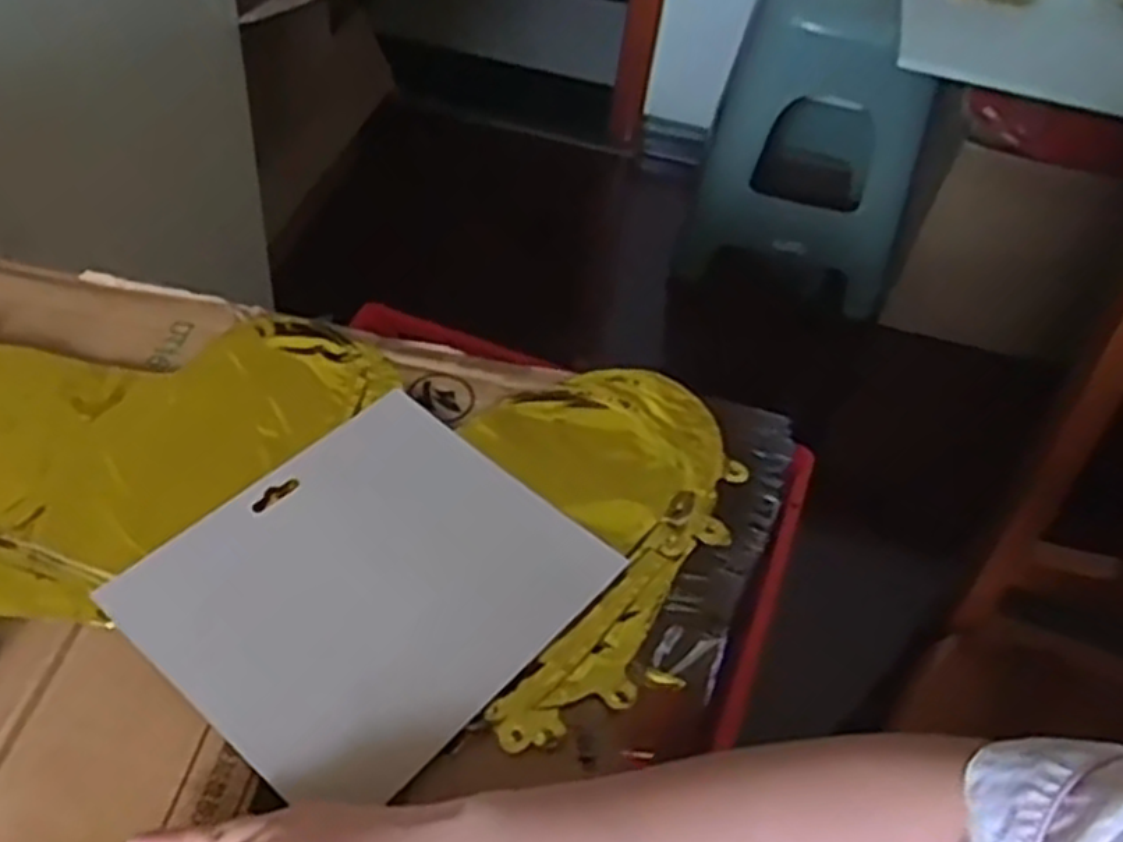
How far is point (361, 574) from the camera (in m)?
0.476
